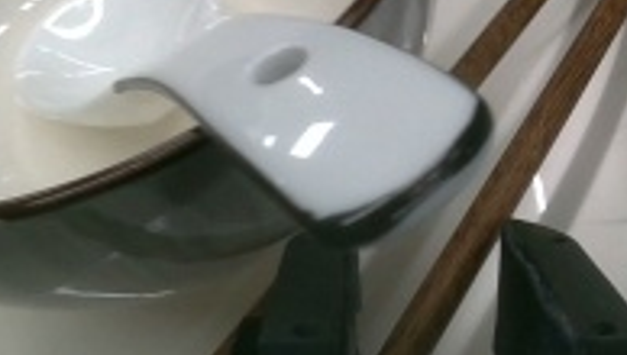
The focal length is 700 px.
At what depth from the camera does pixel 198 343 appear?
13.9 cm

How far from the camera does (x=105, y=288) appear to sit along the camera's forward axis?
0.316ft

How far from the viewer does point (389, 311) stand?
138 millimetres

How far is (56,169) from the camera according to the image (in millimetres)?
138

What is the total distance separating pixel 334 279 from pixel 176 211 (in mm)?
20

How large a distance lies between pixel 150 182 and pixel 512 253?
45mm

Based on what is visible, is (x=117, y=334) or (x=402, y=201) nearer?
(x=402, y=201)

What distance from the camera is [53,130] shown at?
142 mm

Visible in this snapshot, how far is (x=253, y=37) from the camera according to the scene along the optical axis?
2.94 inches

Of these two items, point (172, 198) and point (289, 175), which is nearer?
point (289, 175)

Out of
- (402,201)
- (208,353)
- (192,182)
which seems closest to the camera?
(402,201)

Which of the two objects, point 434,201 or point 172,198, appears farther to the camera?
point 172,198

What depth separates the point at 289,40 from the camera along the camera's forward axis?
69 mm

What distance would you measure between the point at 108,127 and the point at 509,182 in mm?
79

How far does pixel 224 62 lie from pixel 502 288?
46mm

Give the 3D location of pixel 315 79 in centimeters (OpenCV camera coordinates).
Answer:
(0.0, -0.9, 6.3)

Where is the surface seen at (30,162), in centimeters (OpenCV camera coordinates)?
(-5.4, -0.2, 13.8)

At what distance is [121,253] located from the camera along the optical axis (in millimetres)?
87

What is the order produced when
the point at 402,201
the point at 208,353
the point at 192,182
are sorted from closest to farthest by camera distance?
the point at 402,201 < the point at 192,182 < the point at 208,353

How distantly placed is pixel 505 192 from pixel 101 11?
0.09 m

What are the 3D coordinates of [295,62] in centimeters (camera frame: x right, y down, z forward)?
(-0.1, -1.0, 6.6)

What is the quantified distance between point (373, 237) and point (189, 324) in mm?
98

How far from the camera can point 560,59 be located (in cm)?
15.3
